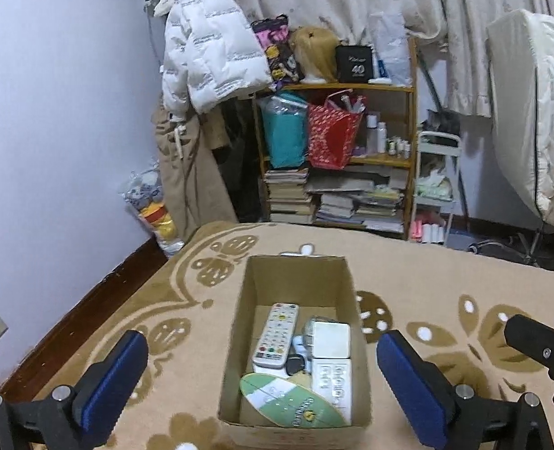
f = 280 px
The cardboard box at 242,428 — depth?
Answer: 0.200 m
From the camera, how far is the tan flowered rug at 424,283?
Answer: 0.473 m
Estimate the distance between the camera and the dark wood floor at 85,314.
Answer: 1.005 m
